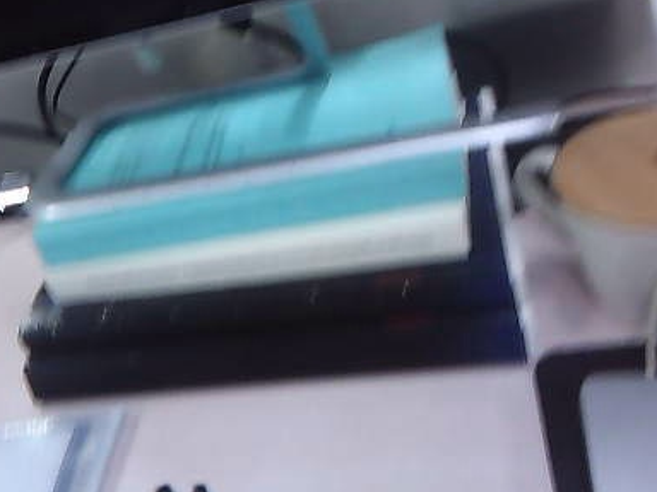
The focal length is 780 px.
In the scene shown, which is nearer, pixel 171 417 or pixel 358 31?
pixel 171 417

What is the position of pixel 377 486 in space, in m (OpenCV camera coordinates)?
(0.022, 0.111, 0.373)

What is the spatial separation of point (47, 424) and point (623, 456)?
1.011ft

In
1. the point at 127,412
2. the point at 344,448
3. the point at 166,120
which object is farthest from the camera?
the point at 166,120

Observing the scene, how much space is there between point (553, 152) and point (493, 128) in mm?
44

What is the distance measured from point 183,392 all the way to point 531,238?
9.16 inches

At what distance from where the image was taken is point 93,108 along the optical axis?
0.62m

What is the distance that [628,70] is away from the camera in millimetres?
616

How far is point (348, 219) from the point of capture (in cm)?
42.8

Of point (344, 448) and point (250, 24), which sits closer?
point (344, 448)

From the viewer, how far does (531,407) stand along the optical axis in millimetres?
393

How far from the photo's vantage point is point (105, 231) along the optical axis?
446mm

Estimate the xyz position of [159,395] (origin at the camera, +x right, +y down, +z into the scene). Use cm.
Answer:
(-9.9, 8.8, 45.5)

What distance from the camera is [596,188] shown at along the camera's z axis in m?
0.39

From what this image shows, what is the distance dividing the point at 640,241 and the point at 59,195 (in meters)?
0.33

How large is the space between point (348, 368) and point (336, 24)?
0.30 meters

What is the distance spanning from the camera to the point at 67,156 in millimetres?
517

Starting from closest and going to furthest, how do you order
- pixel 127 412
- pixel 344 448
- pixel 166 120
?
pixel 344 448, pixel 127 412, pixel 166 120

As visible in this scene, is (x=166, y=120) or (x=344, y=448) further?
(x=166, y=120)

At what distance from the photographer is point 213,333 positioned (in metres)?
0.44

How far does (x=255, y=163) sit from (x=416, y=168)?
0.305 ft

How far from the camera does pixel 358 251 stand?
0.43 metres

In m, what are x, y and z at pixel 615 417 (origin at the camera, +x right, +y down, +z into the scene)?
(0.119, 0.071, 0.345)
